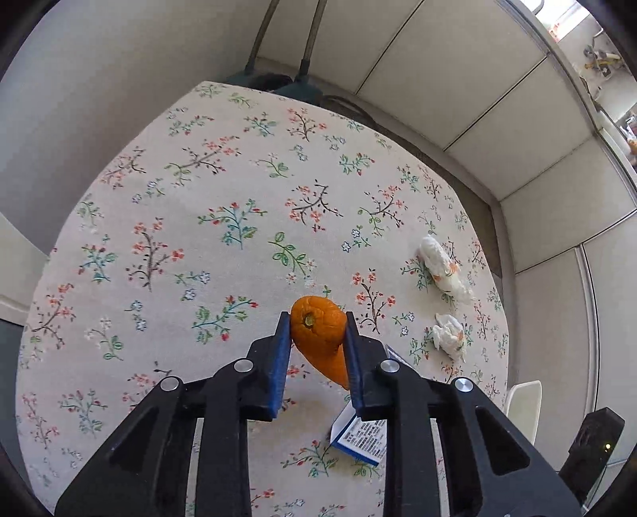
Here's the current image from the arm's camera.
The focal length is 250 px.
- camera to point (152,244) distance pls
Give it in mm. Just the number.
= 165
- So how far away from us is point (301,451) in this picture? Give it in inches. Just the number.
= 6.0
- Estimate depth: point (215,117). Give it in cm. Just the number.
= 23.0
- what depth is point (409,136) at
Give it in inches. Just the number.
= 31.7
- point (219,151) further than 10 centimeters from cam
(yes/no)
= Yes
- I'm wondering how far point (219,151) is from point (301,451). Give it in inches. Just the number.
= 11.2
